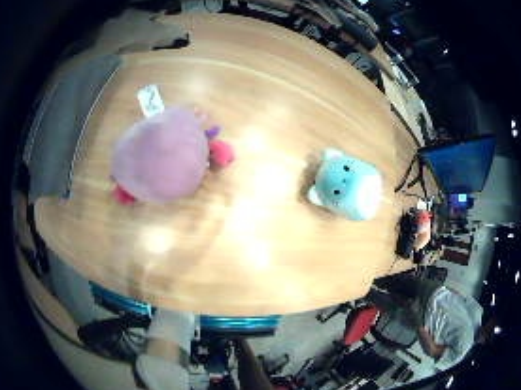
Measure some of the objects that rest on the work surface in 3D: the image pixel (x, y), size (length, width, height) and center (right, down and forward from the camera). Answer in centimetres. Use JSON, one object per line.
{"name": "light blue plush toy", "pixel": [348, 187], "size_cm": [10.5, 9.1, 9.2], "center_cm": [13.4, -1.3, 21.4]}

